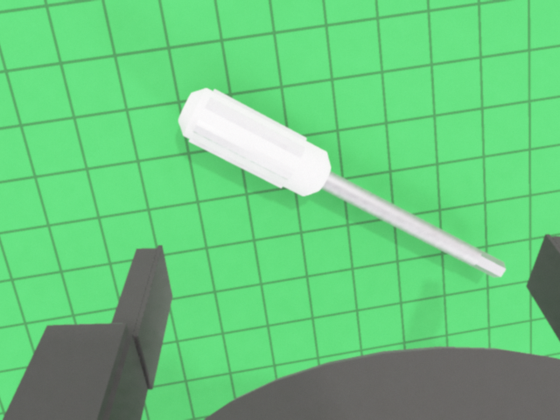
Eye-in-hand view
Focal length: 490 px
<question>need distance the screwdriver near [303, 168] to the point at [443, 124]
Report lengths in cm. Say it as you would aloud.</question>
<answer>five centimetres</answer>
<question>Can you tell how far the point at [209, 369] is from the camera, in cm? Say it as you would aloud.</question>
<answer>seventeen centimetres</answer>
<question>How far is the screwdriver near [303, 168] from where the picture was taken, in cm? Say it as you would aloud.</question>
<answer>fourteen centimetres</answer>
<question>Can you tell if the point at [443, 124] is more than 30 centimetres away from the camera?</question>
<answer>no</answer>
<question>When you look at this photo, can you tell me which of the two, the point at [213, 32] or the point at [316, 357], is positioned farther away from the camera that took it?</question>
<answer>the point at [316, 357]</answer>
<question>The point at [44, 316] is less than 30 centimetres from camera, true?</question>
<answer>yes</answer>
